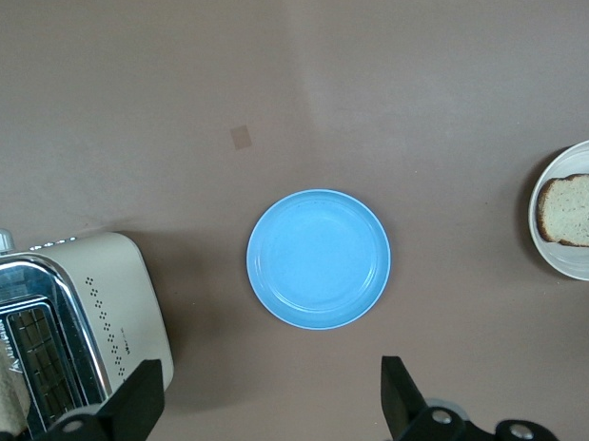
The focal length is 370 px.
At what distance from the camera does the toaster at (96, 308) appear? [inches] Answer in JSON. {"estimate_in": 15.1}
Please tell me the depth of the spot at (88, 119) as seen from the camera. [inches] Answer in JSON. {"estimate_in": 20.2}
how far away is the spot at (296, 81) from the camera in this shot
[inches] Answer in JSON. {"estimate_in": 19.9}
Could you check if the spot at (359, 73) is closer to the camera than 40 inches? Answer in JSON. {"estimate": true}
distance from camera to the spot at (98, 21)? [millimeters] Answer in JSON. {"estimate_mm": 499}
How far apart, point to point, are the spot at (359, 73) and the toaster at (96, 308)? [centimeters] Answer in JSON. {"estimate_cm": 43.2}
